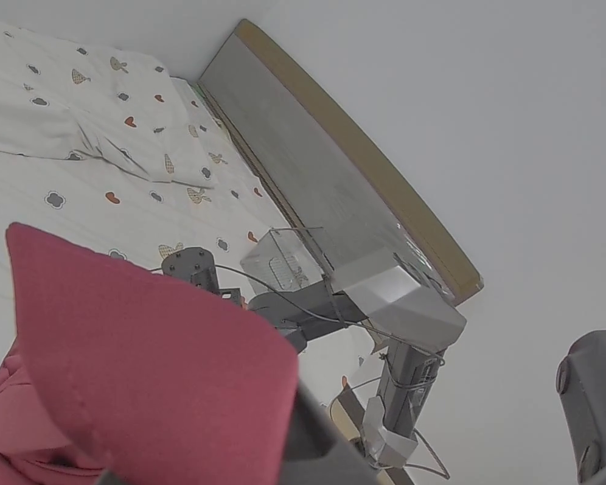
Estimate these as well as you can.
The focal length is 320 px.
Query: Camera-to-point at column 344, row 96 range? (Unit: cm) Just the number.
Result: 124.0
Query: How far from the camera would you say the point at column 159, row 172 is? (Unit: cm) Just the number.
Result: 79.6
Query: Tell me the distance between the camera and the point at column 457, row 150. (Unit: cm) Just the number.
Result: 109.4
